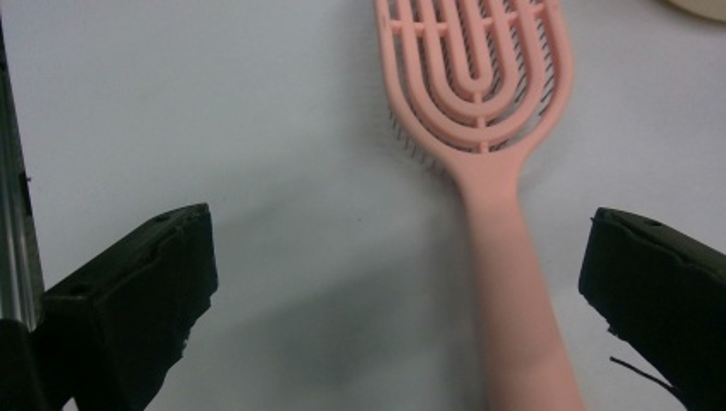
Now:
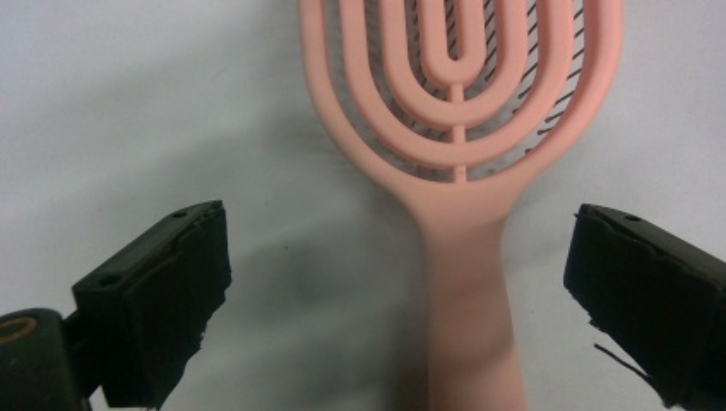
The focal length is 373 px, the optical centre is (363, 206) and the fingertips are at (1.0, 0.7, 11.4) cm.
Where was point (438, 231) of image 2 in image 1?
[474, 185]
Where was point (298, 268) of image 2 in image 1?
[367, 235]
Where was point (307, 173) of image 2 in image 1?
[375, 169]
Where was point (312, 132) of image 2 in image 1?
[380, 142]
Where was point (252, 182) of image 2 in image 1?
[334, 176]
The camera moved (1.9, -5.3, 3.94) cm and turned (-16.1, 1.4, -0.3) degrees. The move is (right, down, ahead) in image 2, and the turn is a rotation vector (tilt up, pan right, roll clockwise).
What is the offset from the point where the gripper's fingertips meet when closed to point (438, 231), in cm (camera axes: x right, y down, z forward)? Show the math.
In image 1: (474, 185)
Lens distortion: small
Corrected for the turn = (474, 185) rotated by (16.1, -1.4, 0.3) degrees = (471, 76)
Disparity in y = 76 - 231 = -155 px
Pixels from centre = 76 - 206 = -130 px
Depth = (focal length × move down - pixels from centre × move ahead) / disparity = (373 × (-5.3) - (-130) × 3.94) / (-155) = (-1976.9 - (-512.2)) / (-155) = -1464.7 / (-155) = 9.4 cm
Right of the camera = (x - centre x) × depth / focal length = (438 - 363) × 9.4 / 373 = 1.9 cm
Down from the camera = (y - centre y) × depth / focal length = (231 - 206) × 9.4 / 373 = 0.6 cm
From the fingertips = (right, down, depth) - fingertips = (1.9, 0.6, 9.4) - (1.0, 0.7, 11.4) = (0.9, -0.1, -2.0) cm
Is that point where the fingertips would close? yes
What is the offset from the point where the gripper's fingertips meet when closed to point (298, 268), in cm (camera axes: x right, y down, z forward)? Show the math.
In image 1: (367, 235)
Lens distortion: small
Corrected for the turn = (367, 235) rotated by (16.1, -1.4, 0.3) degrees = (358, 129)
Disparity in y = 129 - 268 = -139 px
Pixels from centre = 129 - 206 = -77 px
Depth = (focal length × move down - pixels from centre × move ahead) / disparity = (373 × (-5.3) - (-77) × 3.94) / (-139) = (-1976.9 - (-303.38)) / (-139) = -1673.52 / (-139) = 12.0 cm
Right of the camera = (x - centre x) × depth / focal length = (298 - 363) × 12.0 / 373 = -2.1 cm
Down from the camera = (y - centre y) × depth / focal length = (268 - 206) × 12.0 / 373 = 2.0 cm
From the fingertips = (right, down, depth) - fingertips = (-2.1, 2.0, 12.0) - (1.0, 0.7, 11.4) = (-3.1, 1.3, 0.6) cm
Is that point where the fingertips would close? maybe
